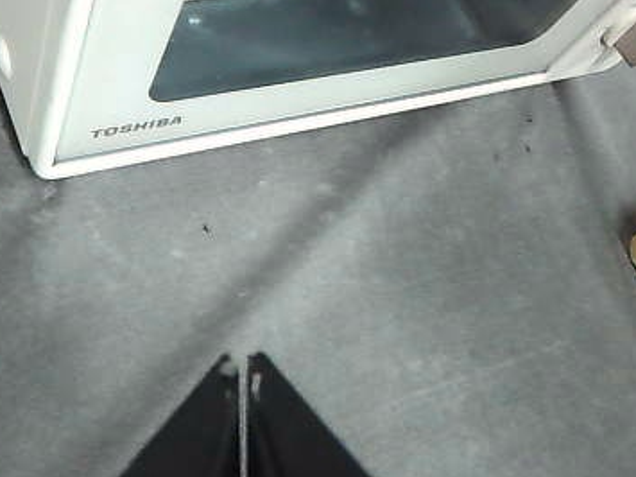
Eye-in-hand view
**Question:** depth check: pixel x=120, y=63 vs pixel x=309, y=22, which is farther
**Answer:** Of pixel x=120, y=63 and pixel x=309, y=22, the one farther from the camera is pixel x=309, y=22.

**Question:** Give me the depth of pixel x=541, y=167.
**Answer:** In camera coordinates, pixel x=541, y=167 has a depth of 50.0 cm.

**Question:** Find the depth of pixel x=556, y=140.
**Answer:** Pixel x=556, y=140 lies at roughly 51.6 cm from the camera.

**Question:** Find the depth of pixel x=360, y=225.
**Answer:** In camera coordinates, pixel x=360, y=225 has a depth of 42.8 cm.

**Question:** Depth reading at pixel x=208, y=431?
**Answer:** The range from the camera to pixel x=208, y=431 is 9.4 cm.

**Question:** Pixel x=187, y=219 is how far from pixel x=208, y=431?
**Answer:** From pixel x=208, y=431 to pixel x=187, y=219 it is 30.1 cm.

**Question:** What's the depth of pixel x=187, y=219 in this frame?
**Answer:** The camera sees pixel x=187, y=219 at a depth of 38.9 cm.

